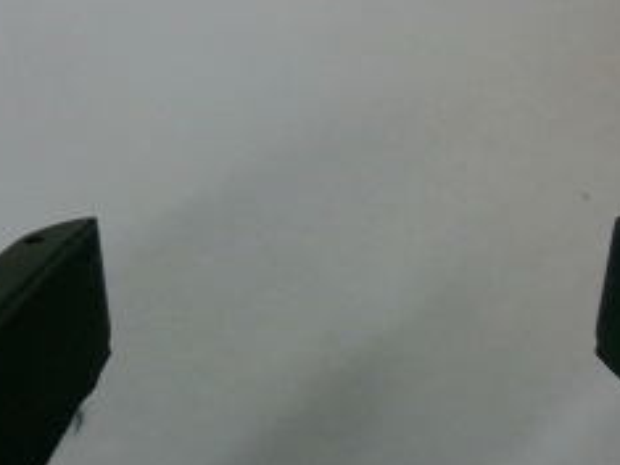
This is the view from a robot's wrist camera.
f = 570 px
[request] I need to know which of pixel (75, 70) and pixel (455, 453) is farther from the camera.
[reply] pixel (75, 70)
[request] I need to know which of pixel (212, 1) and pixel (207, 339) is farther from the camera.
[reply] pixel (212, 1)
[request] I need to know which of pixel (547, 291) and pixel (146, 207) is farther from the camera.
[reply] pixel (146, 207)
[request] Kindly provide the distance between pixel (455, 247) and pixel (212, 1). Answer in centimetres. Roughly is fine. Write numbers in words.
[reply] fourteen centimetres
